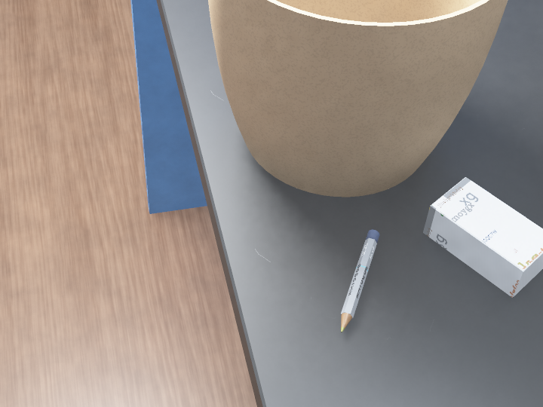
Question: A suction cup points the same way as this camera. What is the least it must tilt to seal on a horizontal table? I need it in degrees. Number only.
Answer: 42

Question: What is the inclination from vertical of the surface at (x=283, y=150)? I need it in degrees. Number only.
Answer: 14

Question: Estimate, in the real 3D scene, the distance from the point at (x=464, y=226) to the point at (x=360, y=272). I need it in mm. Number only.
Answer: 87

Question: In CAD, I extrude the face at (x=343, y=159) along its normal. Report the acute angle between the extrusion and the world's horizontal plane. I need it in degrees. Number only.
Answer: 12

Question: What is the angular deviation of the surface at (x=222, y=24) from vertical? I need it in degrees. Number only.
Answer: 3

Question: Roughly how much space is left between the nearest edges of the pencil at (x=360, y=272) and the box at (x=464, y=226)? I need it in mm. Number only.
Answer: 37

